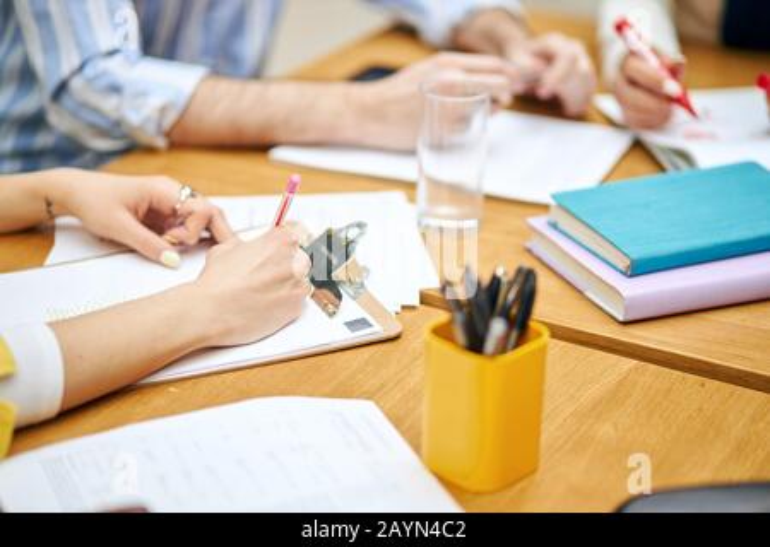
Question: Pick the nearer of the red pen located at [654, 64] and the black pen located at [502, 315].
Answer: The black pen

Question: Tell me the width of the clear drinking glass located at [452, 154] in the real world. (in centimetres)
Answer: 6.0 centimetres

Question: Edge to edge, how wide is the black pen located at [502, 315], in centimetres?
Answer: 0.9 centimetres

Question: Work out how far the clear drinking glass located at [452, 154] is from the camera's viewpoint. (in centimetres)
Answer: 140.3 centimetres

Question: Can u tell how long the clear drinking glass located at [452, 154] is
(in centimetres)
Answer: 13.0 centimetres

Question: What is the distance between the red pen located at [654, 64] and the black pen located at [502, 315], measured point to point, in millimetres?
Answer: 606 millimetres

